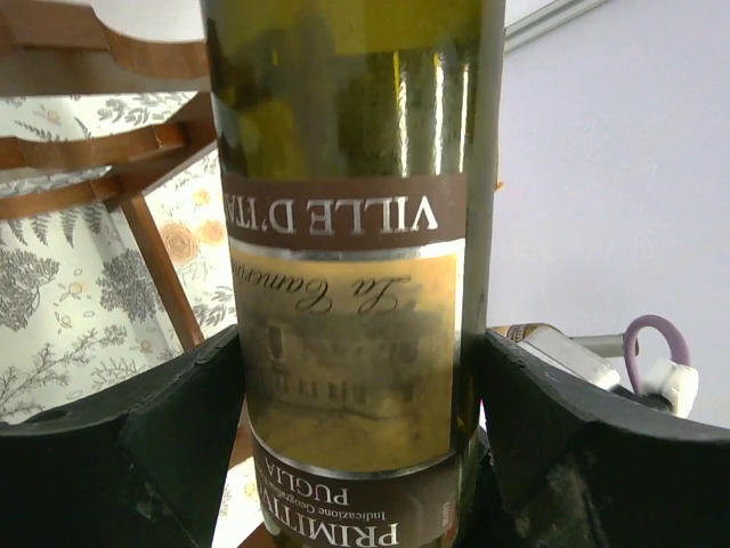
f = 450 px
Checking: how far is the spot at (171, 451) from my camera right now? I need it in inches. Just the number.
3.4
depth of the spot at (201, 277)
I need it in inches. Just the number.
17.3
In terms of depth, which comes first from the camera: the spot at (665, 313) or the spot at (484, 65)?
spot at (484, 65)
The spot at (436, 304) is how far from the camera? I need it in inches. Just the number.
3.9
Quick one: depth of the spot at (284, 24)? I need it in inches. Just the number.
3.2
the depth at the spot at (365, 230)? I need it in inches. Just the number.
3.6
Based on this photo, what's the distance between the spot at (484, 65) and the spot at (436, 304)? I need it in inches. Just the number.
2.1
